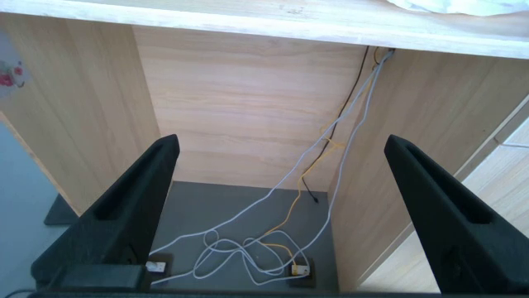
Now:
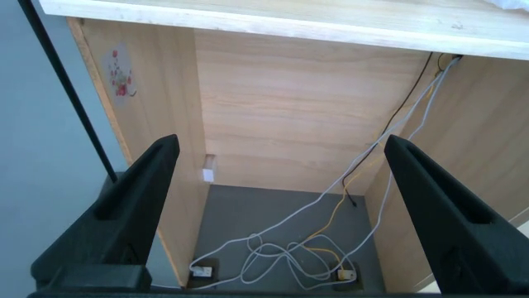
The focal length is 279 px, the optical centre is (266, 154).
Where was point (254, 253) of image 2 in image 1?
[209, 249]
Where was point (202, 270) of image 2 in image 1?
[155, 265]
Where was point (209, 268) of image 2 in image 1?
[162, 263]
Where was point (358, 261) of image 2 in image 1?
[313, 256]
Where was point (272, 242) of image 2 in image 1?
[228, 237]
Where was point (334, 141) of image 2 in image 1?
[287, 137]
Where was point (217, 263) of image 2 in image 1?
[171, 258]
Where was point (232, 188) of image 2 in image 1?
[195, 184]
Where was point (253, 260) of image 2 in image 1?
[207, 255]
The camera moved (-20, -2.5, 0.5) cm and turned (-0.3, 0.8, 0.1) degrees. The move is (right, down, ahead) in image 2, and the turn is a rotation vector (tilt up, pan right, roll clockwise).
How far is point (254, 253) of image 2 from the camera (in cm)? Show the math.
In image 1: (209, 249)
Lens distortion: small
Without the rotation = (209, 249) rotated by (0.3, -0.8, -0.1) degrees = (205, 248)
Shift in x = 205 - 254 = -49 px
Pixels from centre = 205 - 266 = -61 px
Depth = (focal length * move right - pixels from centre * move ahead) / shift = (279 * (-20) - (-61) * 0.5) / (-49) = (-5580 - (-30.5)) / (-49) = -5549.5 / (-49) = 113.3 cm
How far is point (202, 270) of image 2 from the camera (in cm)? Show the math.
In image 1: (155, 265)
Lens distortion: small
Without the rotation = (155, 265) rotated by (0.3, -0.8, -0.1) degrees = (151, 264)
Shift in x = 151 - 202 = -51 px
Pixels from centre = 151 - 266 = -115 px
Depth = (focal length * move right - pixels from centre * move ahead) / shift = (279 * (-20) - (-115) * 0.5) / (-51) = (-5580 - (-57.5)) / (-51) = -5522.5 / (-51) = 108.3 cm
